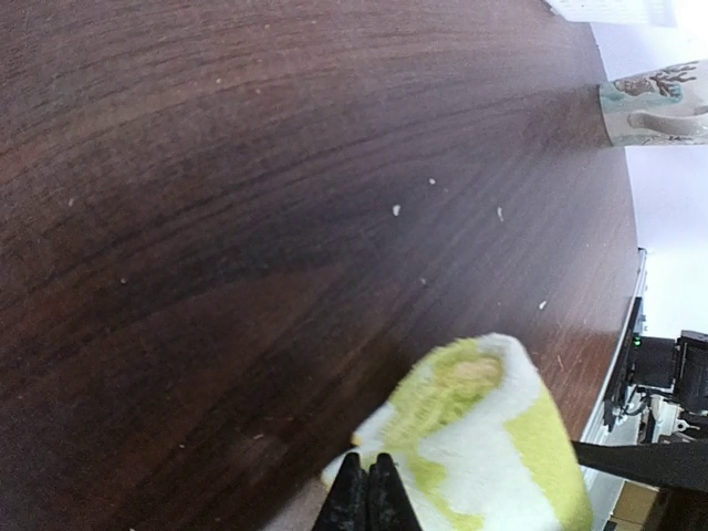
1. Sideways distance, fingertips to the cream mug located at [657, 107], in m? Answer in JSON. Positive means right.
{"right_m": 0.280}
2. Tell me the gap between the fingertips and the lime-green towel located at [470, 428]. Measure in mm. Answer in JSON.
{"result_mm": 30}
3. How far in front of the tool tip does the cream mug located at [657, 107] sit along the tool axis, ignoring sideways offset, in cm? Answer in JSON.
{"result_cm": 24.0}
